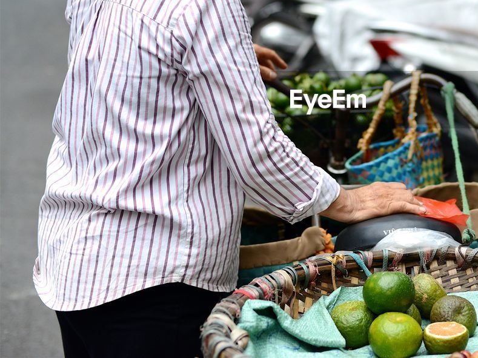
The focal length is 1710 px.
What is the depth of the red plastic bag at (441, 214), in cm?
263.6
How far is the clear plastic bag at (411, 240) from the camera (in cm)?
252.2
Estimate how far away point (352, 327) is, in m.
2.405
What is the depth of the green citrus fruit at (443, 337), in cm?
236.3
